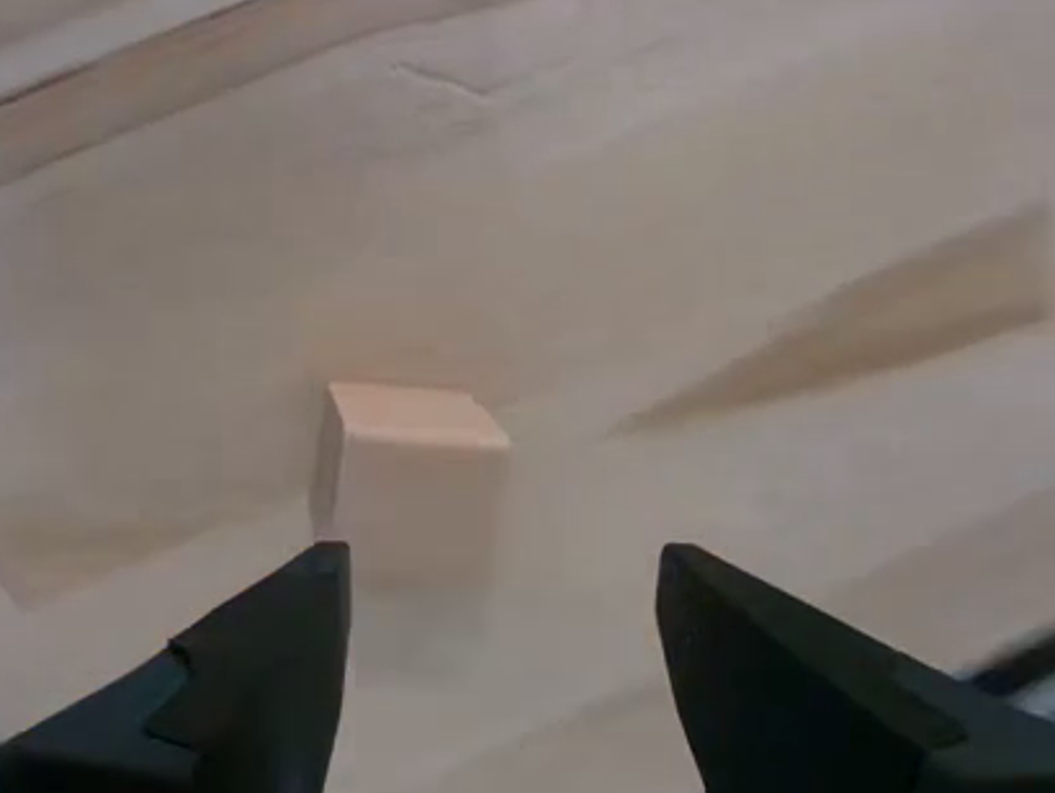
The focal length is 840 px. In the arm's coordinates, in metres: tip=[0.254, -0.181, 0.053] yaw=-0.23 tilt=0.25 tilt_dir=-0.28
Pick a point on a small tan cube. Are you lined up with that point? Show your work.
Small tan cube: pixel (415, 472)
Going straight down, the gripper lands at: (447, 476)
Offset right in the picture ~ -0.005 m
Offset up in the picture ~ 0.001 m
Picture right, in the arm's axes = (cos(yaw), sin(yaw)) = (cos(-0.23), sin(-0.23)) = (0.974, -0.228)
Picture up, in the arm's axes = (-sin(yaw), cos(yaw)) = (0.228, 0.974)
Move = offset right * picture right + offset up * picture up = -0.005 * (0.974, -0.228) + 0.001 * (0.228, 0.974) = (-0.005, 0.002) m
Goal = tip + move = (0.254, -0.181) + (-0.005, 0.002) = (0.249, -0.179) m
Length of the move = sqrt((-0.005)**2 + 0.002**2) = 0.005 m
Lined up (within 0.02 m)? 0.005 < 0.02, so yes
